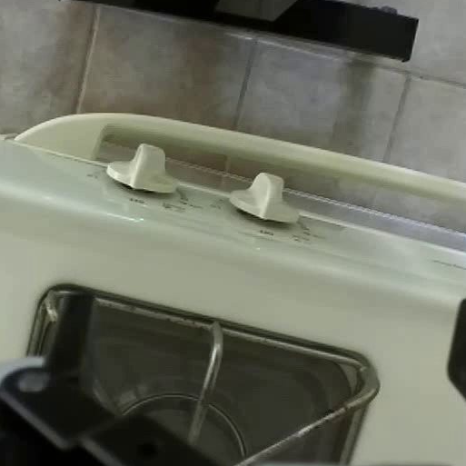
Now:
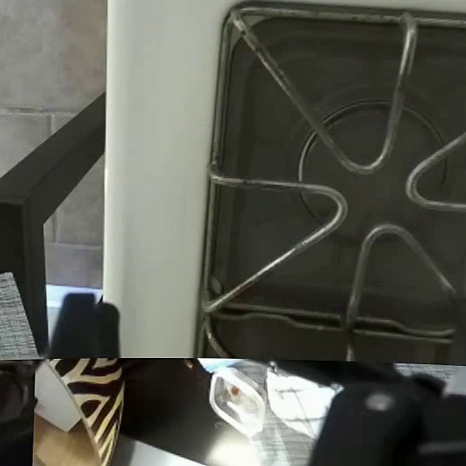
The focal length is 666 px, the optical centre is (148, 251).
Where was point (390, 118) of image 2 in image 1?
[195, 417]
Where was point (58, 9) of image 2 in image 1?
out of view
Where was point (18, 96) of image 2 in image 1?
out of view
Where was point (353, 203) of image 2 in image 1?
out of view
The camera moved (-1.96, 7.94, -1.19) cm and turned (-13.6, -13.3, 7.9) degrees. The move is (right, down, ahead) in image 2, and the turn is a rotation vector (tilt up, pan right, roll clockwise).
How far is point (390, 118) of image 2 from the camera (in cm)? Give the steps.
In image 1: (195, 417)
Lens distortion: small
With the camera's turn undone = (195, 417) rotated by (13.6, 13.3, -7.9) degrees = (365, 240)
Disparity in y = 240 - 118 = 122 px
Pixels from centre = 240 - 251 = -11 px
Depth = (focal length * move down - pixels from centre * move ahead) / disparity = (666 * 7.94 - (-11) * (-1.19)) / 122 = (5288.04 - 13.09) / 122 = 5274.95 / 122 = 43.2 cm
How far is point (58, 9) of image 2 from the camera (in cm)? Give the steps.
In image 1: out of view, so can't triangulate
Estimated depth ≈ 134.5 cm
